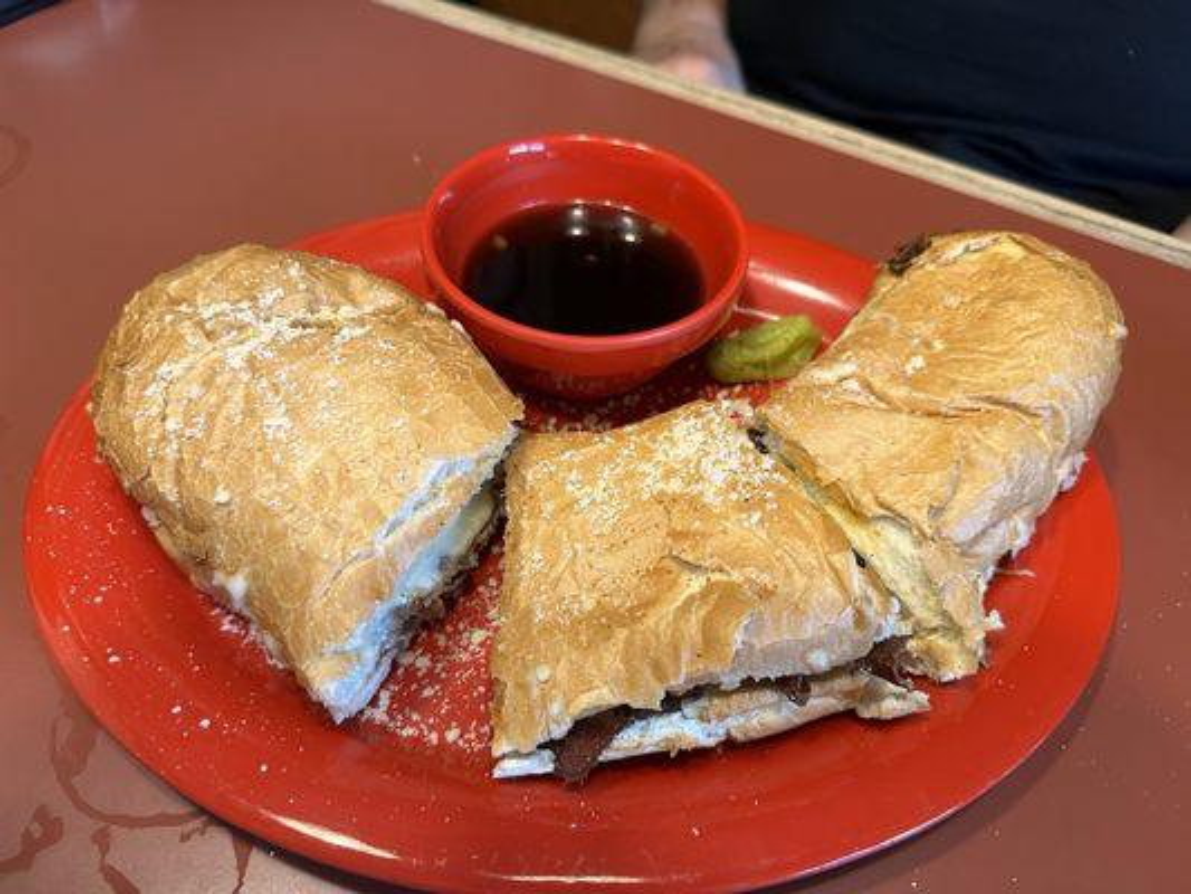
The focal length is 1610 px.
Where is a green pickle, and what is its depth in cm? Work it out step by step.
Pixel: (765, 352)
Endpoints: (707, 367), (821, 334)
Size in the image = sqrt((821 - 707)^2 + (367 - 334)^2) = 119 px
True size ≈ 3.2 cm
Depth = focal length * true size / size in the image = 1610 * 3.2 / 119 = 43.3 cm
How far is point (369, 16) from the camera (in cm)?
58.2
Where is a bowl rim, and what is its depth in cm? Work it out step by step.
Pixel: (584, 340)
Endpoints: (421, 233), (747, 267)
Size in the image = sqrt((747 - 421)^2 + (267 - 233)^2) = 328 px
True size ≈ 8.4 cm
Depth = focal length * true size / size in the image = 1610 * 8.4 / 328 = 41.2 cm
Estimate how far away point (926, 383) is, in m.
0.383
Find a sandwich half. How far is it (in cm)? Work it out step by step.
Pixel: (307, 452)
Endpoints: (177, 269), (423, 617)
Size in the image = sqrt((423 - 177)^2 + (617 - 269)^2) = 426 px
True size ≈ 9.8 cm
Depth = focal length * true size / size in the image = 1610 * 9.8 / 426 = 37.0 cm
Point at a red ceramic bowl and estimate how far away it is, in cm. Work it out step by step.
Pixel: (591, 184)
Endpoints: (423, 229), (742, 276)
Size in the image = sqrt((742 - 423)^2 + (276 - 229)^2) = 322 px
True size ≈ 8.8 cm
Depth = focal length * true size / size in the image = 1610 * 8.8 / 322 = 44.0 cm
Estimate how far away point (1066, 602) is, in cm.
38.8
